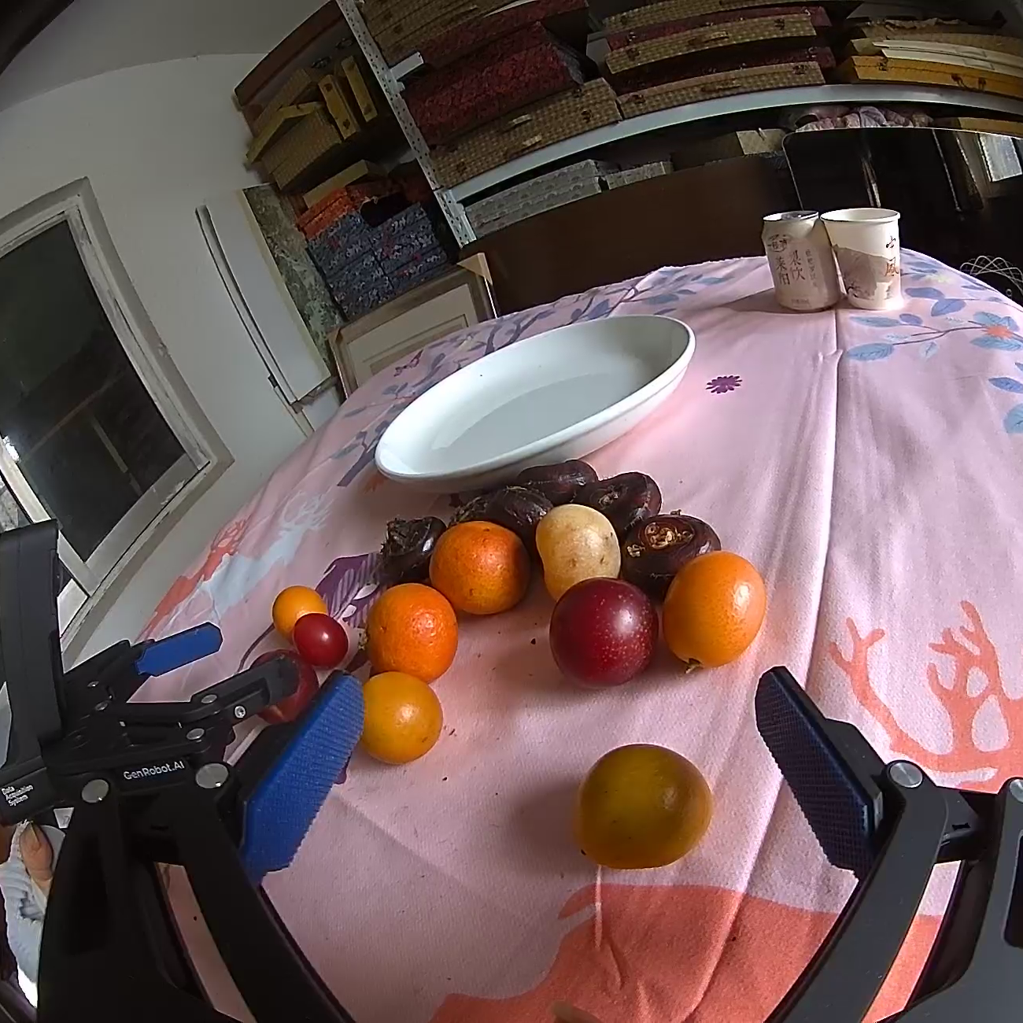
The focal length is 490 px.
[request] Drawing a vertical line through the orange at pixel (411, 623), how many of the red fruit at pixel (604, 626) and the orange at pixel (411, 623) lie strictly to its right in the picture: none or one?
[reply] One
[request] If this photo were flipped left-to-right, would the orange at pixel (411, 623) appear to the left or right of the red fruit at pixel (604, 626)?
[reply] Right
